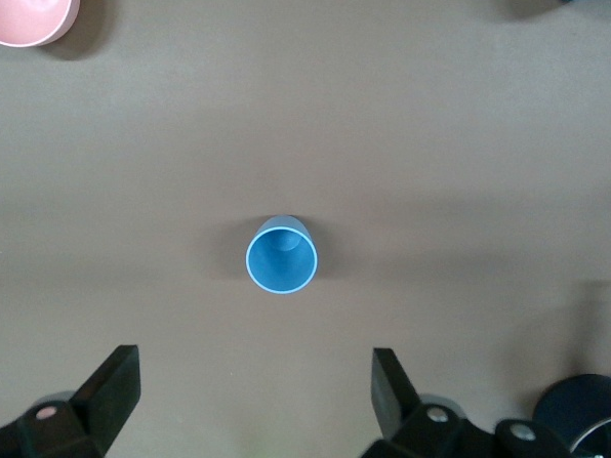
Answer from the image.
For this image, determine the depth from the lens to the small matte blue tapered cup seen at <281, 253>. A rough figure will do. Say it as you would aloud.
fifty-three centimetres
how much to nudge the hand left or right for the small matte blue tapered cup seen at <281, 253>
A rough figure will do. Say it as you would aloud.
right one centimetre
